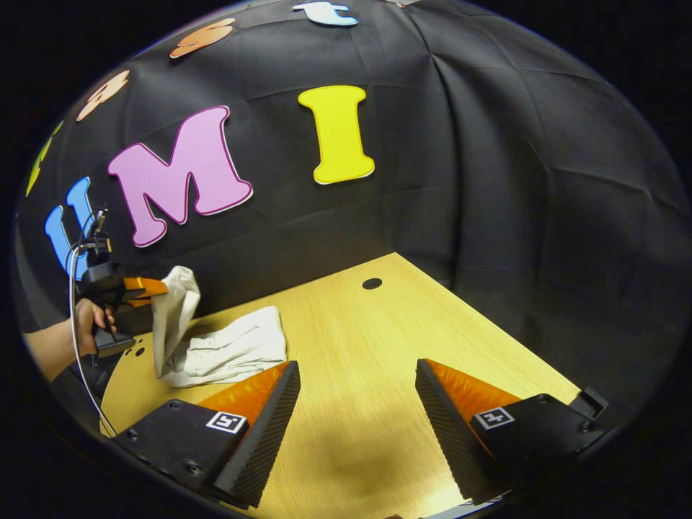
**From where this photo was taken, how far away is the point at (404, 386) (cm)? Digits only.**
31.4

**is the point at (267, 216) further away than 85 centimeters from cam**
no

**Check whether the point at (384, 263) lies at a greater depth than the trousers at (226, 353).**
yes

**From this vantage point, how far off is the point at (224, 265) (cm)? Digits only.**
60.3

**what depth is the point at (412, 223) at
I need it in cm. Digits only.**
73.9

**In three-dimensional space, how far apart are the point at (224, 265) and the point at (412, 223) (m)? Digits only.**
0.614

